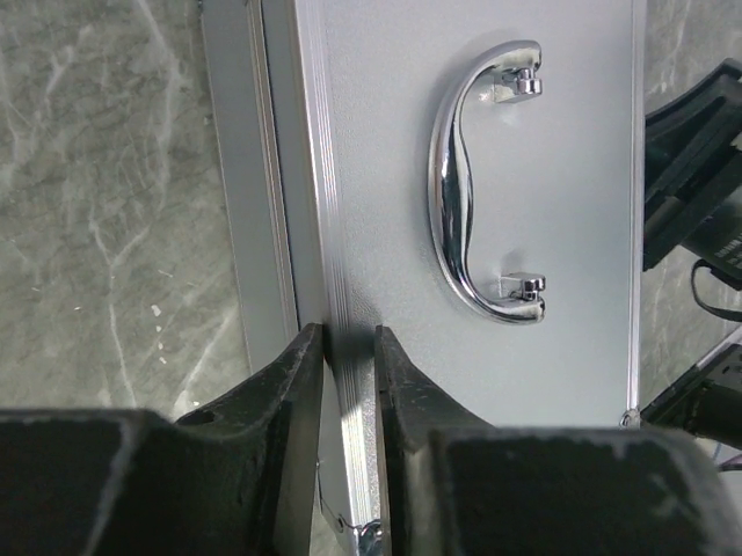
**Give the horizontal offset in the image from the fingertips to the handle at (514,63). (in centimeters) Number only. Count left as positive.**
-4.6

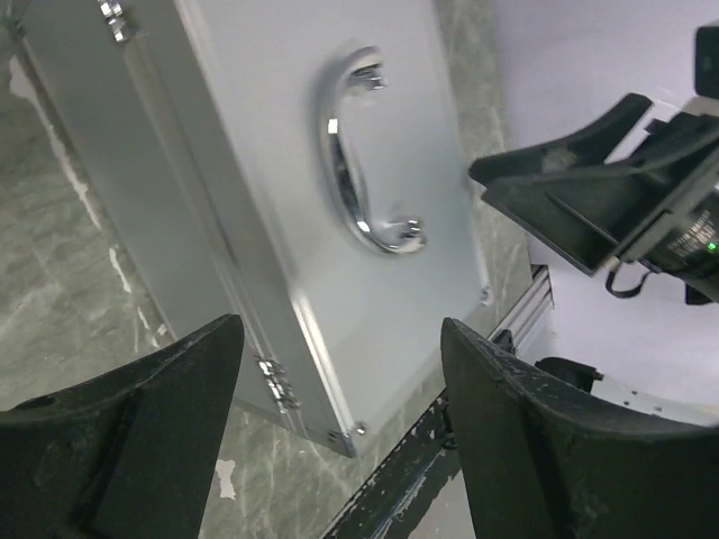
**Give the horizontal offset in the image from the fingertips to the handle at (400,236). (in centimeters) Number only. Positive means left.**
-1.9

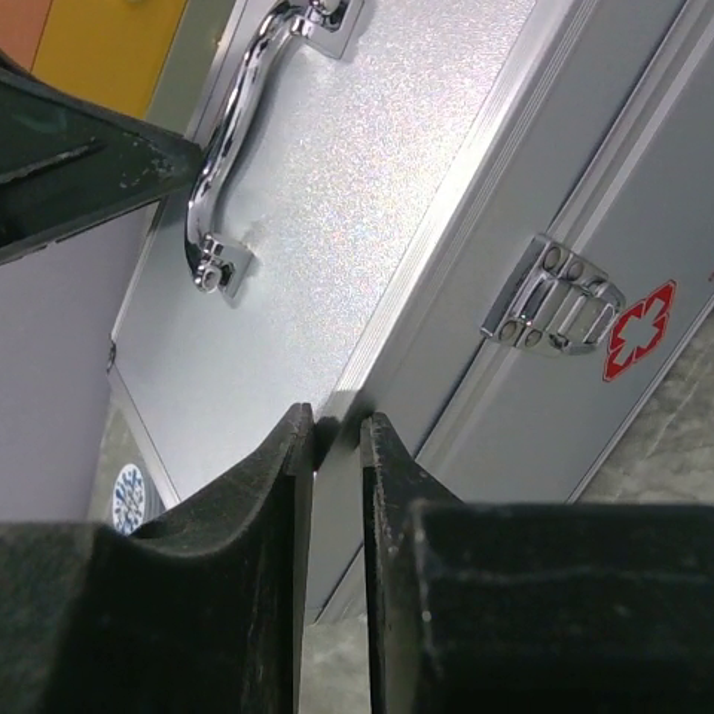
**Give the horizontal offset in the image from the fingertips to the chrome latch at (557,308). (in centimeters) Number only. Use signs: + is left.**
-5.1

